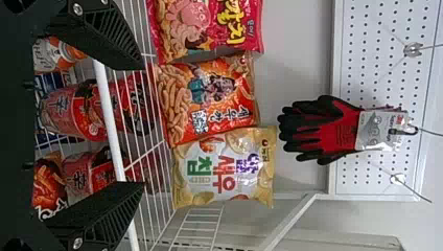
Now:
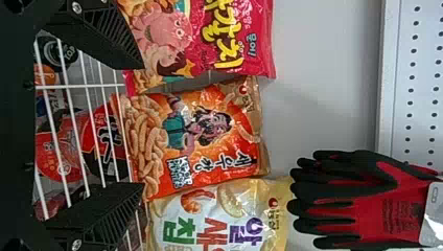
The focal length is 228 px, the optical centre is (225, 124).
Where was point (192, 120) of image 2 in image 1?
[209, 82]
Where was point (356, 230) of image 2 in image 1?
[321, 146]
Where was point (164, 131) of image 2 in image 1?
[189, 90]
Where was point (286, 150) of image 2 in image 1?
[271, 105]
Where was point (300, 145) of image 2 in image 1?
[281, 102]
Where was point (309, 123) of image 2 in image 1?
[287, 85]
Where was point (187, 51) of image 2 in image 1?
[208, 31]
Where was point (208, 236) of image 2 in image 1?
[221, 169]
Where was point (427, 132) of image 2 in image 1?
[359, 86]
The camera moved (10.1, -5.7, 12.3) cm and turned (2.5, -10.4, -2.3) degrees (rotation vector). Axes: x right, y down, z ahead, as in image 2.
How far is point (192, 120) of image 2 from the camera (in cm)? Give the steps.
Same point in image 1: (209, 82)
Lens distortion: small
Corrected for the turn = (209, 82) rotated by (-2.5, 10.4, 2.3) degrees = (252, 92)
Disparity in x = 252 - 192 = 60 px
Pixels from centre = 252 - 225 = 27 px
Depth = (focal length · move right - pixels from centre · move ahead) / disparity = (228 · 10.1 - 27 · 12.3) / 60 = (2302.8 - 332.1) / 60 = 1970.7 / 60 = 32.8 cm
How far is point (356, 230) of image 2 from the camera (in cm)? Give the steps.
Same point in image 1: (321, 146)
Lens distortion: small
Corrected for the turn = (321, 146) rotated by (-2.5, 10.4, 2.3) degrees = (374, 164)
Disparity in y = 164 - 230 = -66 px
Pixels from centre = 164 - 124 = 40 px
Depth = (focal length · move down - pixels from centre · move ahead) / disparity = (228 · (-5.7) - 40 · 12.3) / (-66) = (-1299.6 - 492) / (-66) = -1791.6 / (-66) = 27.1 cm
